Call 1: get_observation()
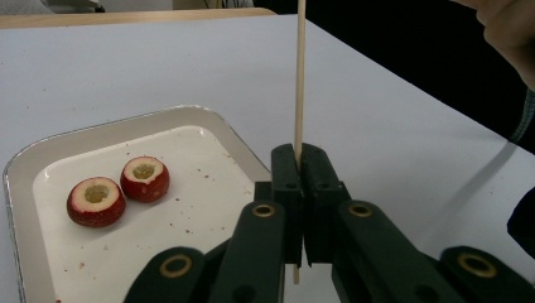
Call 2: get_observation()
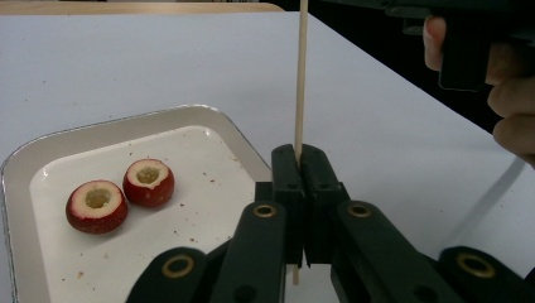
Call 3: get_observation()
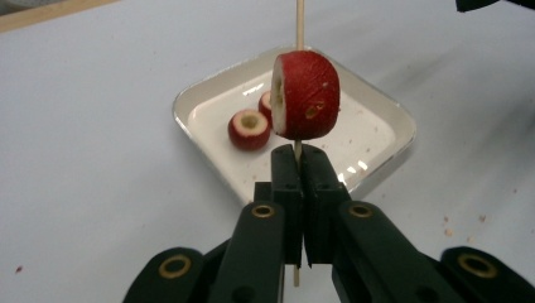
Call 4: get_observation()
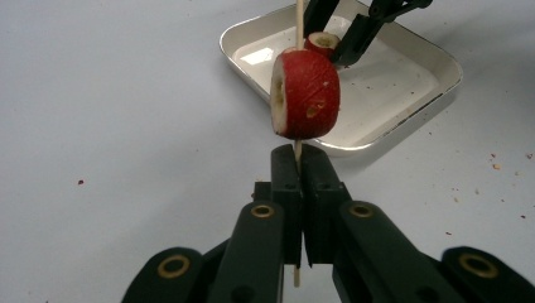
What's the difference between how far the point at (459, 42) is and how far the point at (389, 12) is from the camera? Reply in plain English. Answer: Measured from the camera, the point at (459, 42) sits behind the point at (389, 12) by 88 mm.
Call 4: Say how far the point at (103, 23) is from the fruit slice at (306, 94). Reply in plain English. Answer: Straight-line distance, the point at (103, 23) to the fruit slice at (306, 94): 265 mm.
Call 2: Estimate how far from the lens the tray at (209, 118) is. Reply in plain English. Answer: From where the picture was taken, the tray at (209, 118) is about 241 mm away.
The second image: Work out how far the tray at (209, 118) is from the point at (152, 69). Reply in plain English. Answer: Measured in 3D, the distance from the tray at (209, 118) to the point at (152, 69) is 106 mm.
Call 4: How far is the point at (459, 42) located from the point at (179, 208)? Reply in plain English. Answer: Taking depth into account, the point at (459, 42) and the point at (179, 208) are 292 mm apart.
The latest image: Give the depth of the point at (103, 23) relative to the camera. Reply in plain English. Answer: Looking through the camera, the point at (103, 23) is about 253 mm away.
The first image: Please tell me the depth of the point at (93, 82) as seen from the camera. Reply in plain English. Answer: Judging by eye, the point at (93, 82) is 273 mm from the camera.
